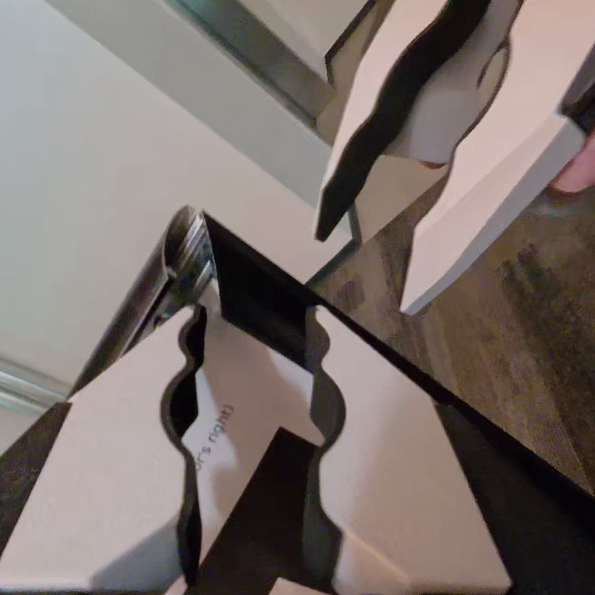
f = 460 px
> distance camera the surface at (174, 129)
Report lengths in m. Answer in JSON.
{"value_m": 2.10}
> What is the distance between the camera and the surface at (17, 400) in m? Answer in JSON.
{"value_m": 3.12}
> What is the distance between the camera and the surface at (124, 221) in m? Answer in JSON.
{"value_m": 2.38}
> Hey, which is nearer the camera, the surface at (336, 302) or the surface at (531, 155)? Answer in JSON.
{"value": "surface at (531, 155)"}
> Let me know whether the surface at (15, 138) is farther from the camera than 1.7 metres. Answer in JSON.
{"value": true}
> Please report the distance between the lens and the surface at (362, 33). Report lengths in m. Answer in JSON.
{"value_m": 4.31}
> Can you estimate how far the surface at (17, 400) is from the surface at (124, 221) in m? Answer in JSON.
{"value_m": 1.78}
